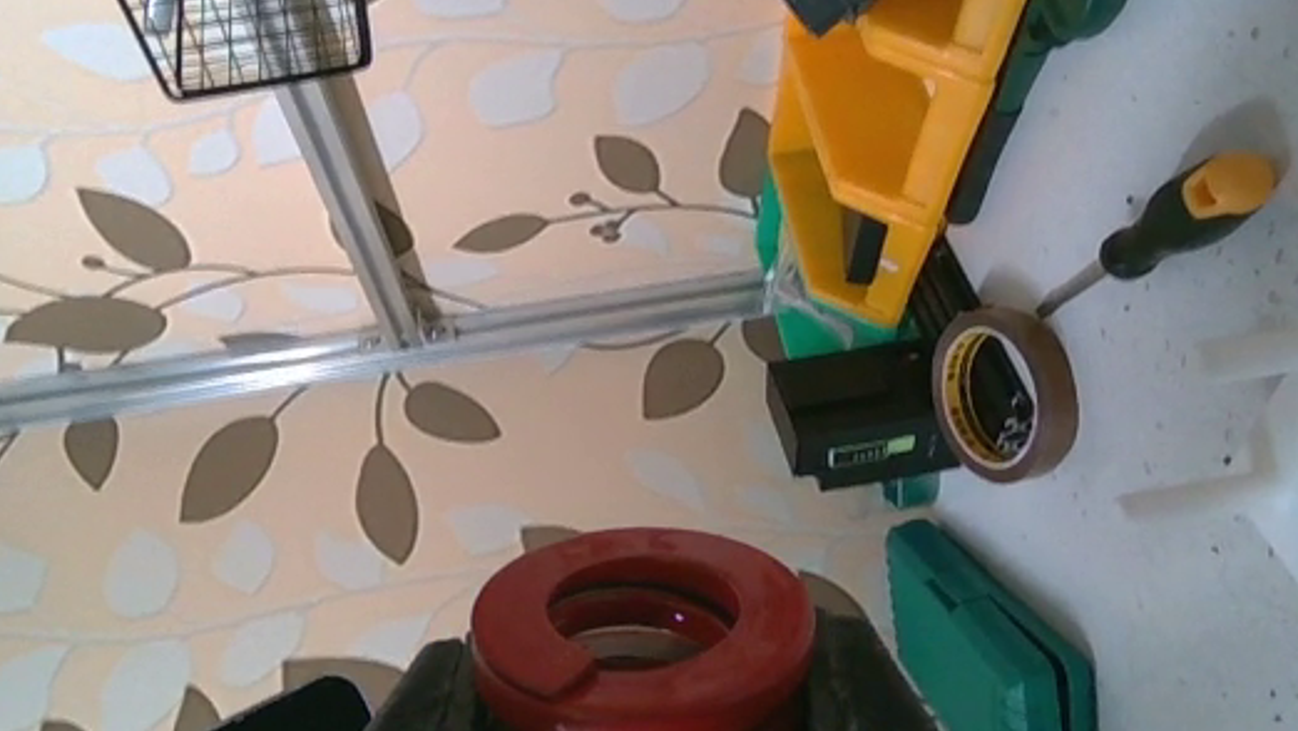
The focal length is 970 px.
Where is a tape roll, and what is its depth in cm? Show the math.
Location: (1008, 448)
Edge pixels: (986, 310), (1023, 478)
Apparent size = √((1023 − 986)² + (478 − 310)²) = 172 px
True size ≈ 9.3 cm
Depth = focal length × true size ÷ apparent size = 970 × 9.3 ÷ 172 = 52.4 cm
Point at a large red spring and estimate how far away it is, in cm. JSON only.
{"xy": [615, 680], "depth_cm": 7.9}
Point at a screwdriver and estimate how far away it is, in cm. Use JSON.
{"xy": [1217, 195], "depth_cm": 33.5}
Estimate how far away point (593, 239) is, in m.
0.825
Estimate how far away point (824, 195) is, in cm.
72.4
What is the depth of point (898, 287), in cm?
64.4
